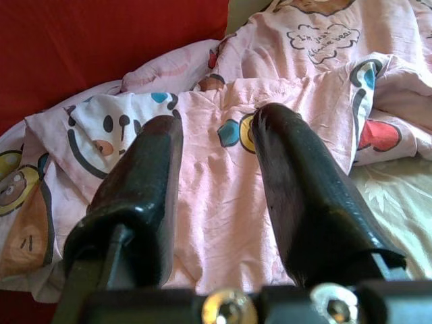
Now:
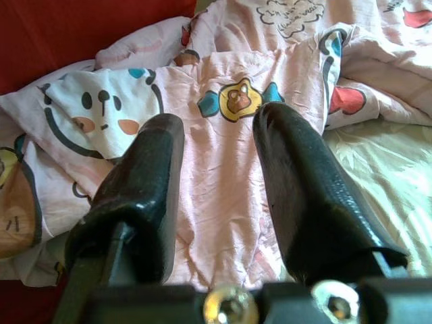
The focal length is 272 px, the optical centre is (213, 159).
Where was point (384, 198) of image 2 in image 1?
[419, 251]
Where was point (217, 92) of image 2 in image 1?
[238, 121]
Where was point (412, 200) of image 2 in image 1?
out of view
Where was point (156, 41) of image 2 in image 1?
[183, 65]
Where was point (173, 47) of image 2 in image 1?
[199, 70]
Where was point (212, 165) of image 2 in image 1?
[227, 197]
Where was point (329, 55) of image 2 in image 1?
[361, 87]
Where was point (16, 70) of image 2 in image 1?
[48, 90]
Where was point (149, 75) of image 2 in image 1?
[171, 100]
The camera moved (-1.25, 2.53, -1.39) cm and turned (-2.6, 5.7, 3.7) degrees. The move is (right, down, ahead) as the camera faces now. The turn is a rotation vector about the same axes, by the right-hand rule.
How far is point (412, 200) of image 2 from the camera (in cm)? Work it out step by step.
In image 1: out of view, so can't triangulate
Depth by eye: about 36.6 cm
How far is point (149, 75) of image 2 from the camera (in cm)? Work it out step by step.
In image 1: (171, 100)
Lens distortion: small
Without the rotation = (171, 100) rotated by (2.6, -5.7, -3.7) degrees = (138, 89)
Shift in y = 89 - 75 = 14 px
Pixels from centre = 89 - 159 = -70 px
Depth = (focal length * move down - pixels from centre * move ahead) / shift = (272 * 2.53 - (-70) * (-1.39)) / 14 = (688.16 - 97.3) / 14 = 590.86 / 14 = 42.2 cm
